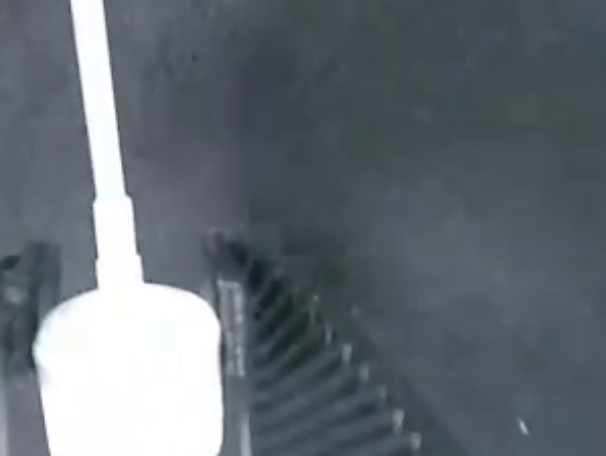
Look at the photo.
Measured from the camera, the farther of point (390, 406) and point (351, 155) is point (351, 155).
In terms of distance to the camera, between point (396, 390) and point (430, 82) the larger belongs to point (430, 82).
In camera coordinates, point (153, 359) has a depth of 11.0 cm.
